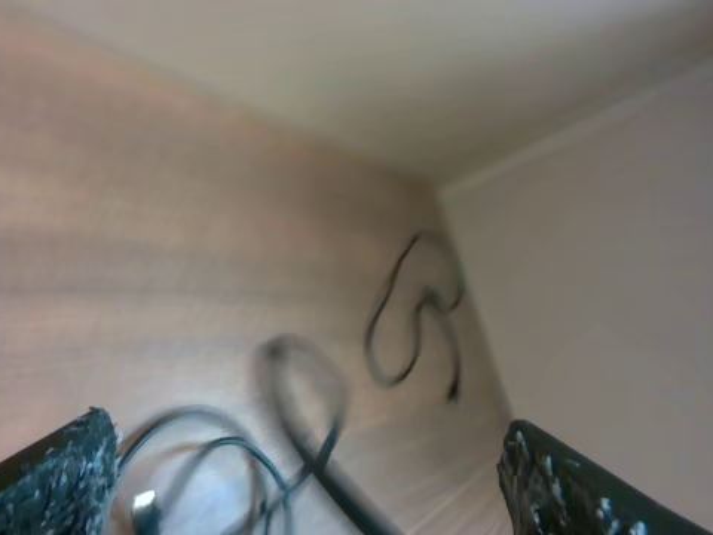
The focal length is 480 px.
### In this picture, how far from the camera is the spot at (694, 375)? (in cm) Tell me briefly.
77.1 centimetres.

### How far does the camera sit from the spot at (465, 223)? (in cm) Tell me briefly.
Approximately 97.7 centimetres.

### Tell me the distance from the viewpoint to the spot at (143, 137). (in cm) Tell me briefly.
That's 42.2 centimetres.

### Which one is less deep in the scene, the spot at (306, 369) or the spot at (636, 158)? Tell me briefly.
The spot at (306, 369).

### From this vantage point, how far off is the spot at (626, 284)? (in cm) Tell me briefly.
Close to 82.7 centimetres.

